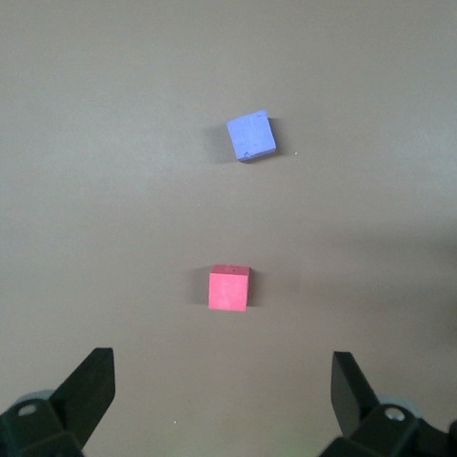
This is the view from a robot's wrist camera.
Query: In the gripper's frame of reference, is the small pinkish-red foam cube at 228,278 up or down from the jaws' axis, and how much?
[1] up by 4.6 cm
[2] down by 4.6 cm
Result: 2
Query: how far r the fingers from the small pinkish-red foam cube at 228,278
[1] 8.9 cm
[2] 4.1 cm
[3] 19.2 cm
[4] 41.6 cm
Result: 4
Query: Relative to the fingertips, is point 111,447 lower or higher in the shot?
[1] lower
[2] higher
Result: 1
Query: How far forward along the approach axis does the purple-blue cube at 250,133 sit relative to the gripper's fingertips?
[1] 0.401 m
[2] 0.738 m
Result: 1
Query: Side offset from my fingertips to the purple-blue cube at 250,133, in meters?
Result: Right by 0.016 m.
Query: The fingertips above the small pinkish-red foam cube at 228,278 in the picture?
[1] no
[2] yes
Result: 1
